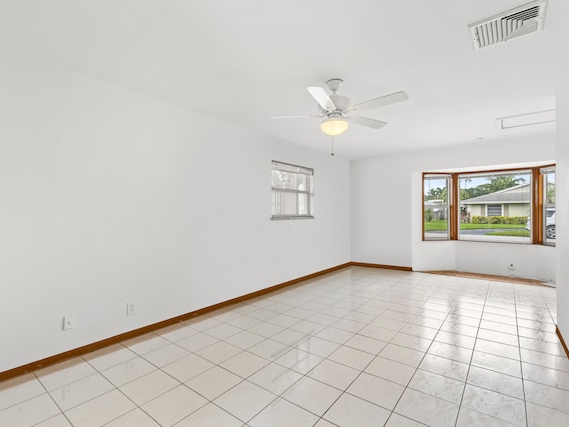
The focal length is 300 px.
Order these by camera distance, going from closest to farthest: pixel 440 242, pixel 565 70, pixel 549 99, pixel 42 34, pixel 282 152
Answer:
1. pixel 42 34
2. pixel 565 70
3. pixel 549 99
4. pixel 282 152
5. pixel 440 242

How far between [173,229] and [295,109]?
202 centimetres

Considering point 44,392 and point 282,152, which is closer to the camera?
point 44,392

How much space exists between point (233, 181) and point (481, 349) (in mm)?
3356

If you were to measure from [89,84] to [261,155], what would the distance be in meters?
2.42

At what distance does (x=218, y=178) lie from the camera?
3.97m

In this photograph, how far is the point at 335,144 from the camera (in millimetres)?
5428

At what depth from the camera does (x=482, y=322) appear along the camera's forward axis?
353cm

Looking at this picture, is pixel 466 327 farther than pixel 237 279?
No

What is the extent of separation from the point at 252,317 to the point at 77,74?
3.12 m

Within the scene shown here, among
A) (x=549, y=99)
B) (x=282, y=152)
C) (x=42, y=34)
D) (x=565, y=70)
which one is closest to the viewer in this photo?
(x=42, y=34)

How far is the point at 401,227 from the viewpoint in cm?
640

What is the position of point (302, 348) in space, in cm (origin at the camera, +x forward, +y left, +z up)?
(285, -17, -128)

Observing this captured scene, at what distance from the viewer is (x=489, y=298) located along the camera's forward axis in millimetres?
4462

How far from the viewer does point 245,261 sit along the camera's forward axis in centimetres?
436

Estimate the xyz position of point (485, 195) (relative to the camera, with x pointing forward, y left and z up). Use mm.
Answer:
(6464, -4258, 383)

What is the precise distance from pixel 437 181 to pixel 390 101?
4.83m

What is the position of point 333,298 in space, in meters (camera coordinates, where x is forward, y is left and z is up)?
(4.50, -0.73, -1.27)

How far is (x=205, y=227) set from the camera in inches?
150

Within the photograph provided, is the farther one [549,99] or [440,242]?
[440,242]

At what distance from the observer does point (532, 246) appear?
581cm

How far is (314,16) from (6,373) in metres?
3.48

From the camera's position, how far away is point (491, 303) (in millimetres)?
4227
